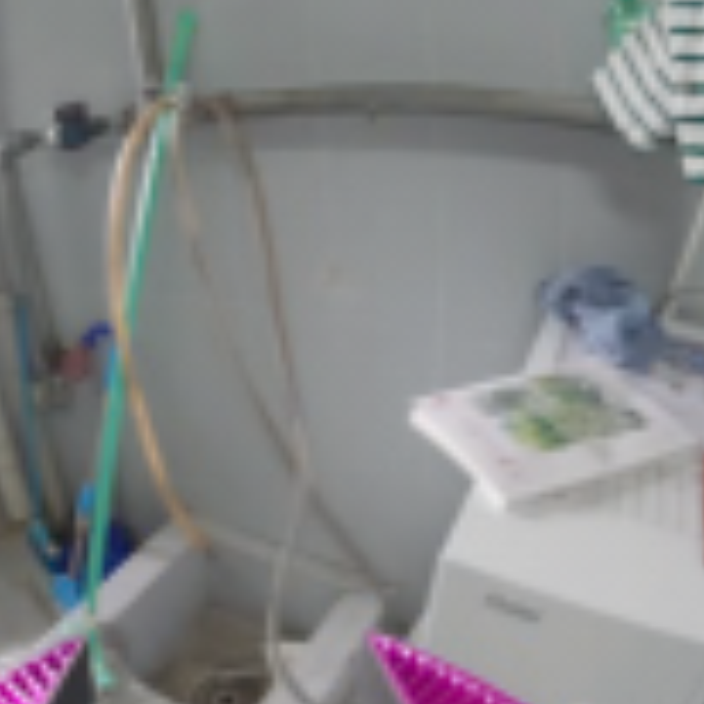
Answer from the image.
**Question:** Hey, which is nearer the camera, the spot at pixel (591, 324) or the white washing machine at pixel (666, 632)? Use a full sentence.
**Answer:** In this photo, of the spot at pixel (591, 324) and the white washing machine at pixel (666, 632), the one closer to the camera is the white washing machine.

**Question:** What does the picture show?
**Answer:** A blurry utility area with a sink, hanging hoses, a green pole, and a white appliance with a flat white box or book and a bluish cloth on top.

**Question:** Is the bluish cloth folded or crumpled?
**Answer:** The bluish cloth is crumpled.

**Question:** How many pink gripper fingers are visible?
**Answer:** Two

